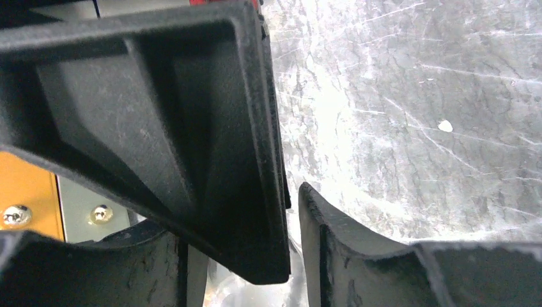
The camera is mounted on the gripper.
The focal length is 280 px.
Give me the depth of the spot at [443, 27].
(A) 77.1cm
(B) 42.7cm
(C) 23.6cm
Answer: C
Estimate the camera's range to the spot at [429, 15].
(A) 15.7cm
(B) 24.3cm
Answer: B
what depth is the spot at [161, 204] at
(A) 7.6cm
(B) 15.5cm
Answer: A
